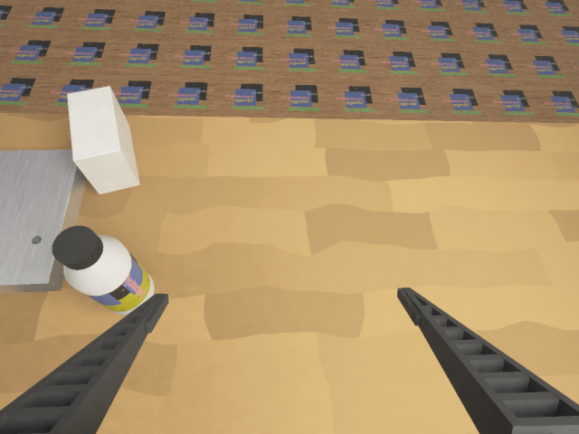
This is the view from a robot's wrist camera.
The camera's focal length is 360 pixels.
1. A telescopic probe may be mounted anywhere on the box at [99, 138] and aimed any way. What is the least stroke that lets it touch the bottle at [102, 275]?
9.9cm
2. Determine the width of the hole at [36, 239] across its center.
0.9cm
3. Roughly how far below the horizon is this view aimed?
62°
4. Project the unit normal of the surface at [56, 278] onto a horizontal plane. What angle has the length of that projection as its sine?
90°
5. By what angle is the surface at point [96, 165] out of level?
90°
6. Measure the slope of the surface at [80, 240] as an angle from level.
0°
